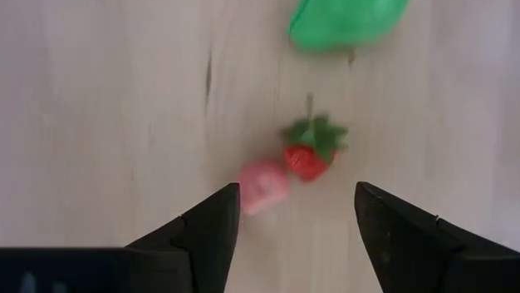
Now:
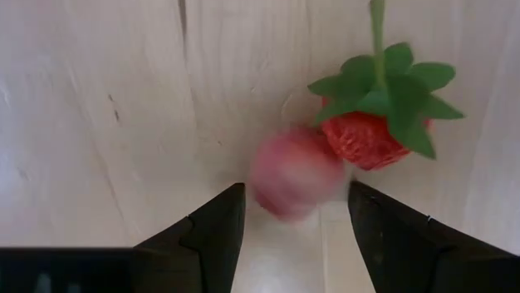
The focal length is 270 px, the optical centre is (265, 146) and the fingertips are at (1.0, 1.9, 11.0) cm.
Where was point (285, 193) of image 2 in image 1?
[258, 195]
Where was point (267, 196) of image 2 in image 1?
[249, 195]
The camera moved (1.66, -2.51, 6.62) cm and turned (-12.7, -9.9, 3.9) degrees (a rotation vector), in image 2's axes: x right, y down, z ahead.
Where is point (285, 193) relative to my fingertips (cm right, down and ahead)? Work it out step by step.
Match in image 1: (258, 195)
Lens distortion: small
Without the rotation = (258, 195) rotated by (12.7, 9.9, -3.9) degrees = (306, 133)
Shift in y = 133 - 193 = -60 px
Pixels from centre = 133 - 146 = -13 px
Depth = (focal length * move down - pixels from centre * move ahead) / shift = (270 * (-2.51) - (-13) * 6.62) / (-60) = (-677.7 - (-86.06)) / (-60) = -591.64 / (-60) = 9.9 cm
Right of the camera = (x - centre x) * depth / focal length = (285 - 265) * 9.9 / 270 = 0.7 cm
Down from the camera = (y - centre y) * depth / focal length = (193 - 146) * 9.9 / 270 = 1.7 cm
From the fingertips = (right, down, depth) - fingertips = (0.7, 1.7, 9.9) - (1.0, 1.9, 11.0) = (-0.3, -0.2, -1.1) cm
Between the fingers? yes
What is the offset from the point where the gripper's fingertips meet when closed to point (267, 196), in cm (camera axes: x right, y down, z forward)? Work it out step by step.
Match in image 1: (249, 195)
Lens distortion: small
Without the rotation = (249, 195) rotated by (12.7, 9.9, -3.9) degrees = (297, 134)
Shift in y = 134 - 196 = -62 px
Pixels from centre = 134 - 146 = -12 px
Depth = (focal length * move down - pixels from centre * move ahead) / shift = (270 * (-2.51) - (-12) * 6.62) / (-62) = (-677.7 - (-79.44)) / (-62) = -598.26 / (-62) = 9.6 cm
Right of the camera = (x - centre x) * depth / focal length = (267 - 265) * 9.6 / 270 = 0.1 cm
Down from the camera = (y - centre y) * depth / focal length = (196 - 146) * 9.6 / 270 = 1.8 cm
From the fingertips = (right, down, depth) - fingertips = (0.1, 1.8, 9.6) - (1.0, 1.9, 11.0) = (-0.9, -0.1, -1.4) cm
Between the fingers? yes
